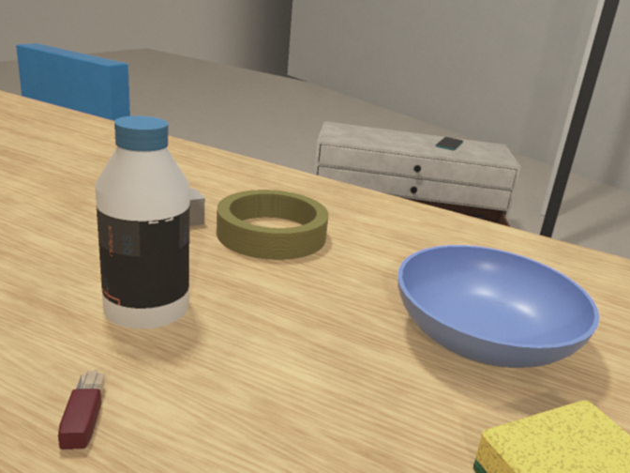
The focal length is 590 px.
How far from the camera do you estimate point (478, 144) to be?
2313 millimetres

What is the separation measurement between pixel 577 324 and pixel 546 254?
16.2 cm

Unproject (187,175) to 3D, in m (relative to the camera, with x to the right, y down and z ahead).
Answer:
(-0.137, -0.065, 0.640)

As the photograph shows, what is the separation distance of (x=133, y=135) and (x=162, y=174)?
0.027 m

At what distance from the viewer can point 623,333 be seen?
16.81 inches

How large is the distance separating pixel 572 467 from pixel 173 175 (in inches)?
10.46

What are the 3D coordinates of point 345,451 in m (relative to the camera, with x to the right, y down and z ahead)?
(0.016, 0.110, 0.300)

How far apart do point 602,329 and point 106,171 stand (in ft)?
1.189

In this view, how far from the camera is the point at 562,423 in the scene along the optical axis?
0.294 meters

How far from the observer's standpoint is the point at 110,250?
1.188 ft

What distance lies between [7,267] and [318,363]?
9.42 inches

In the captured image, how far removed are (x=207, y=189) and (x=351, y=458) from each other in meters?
0.376

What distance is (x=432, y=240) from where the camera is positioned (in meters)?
0.547

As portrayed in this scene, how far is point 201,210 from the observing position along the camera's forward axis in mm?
526

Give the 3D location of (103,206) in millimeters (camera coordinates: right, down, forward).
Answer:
(-124, -17, 353)

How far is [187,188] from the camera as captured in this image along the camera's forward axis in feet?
1.206

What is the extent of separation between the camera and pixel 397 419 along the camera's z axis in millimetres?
325

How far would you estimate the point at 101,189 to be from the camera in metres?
0.351
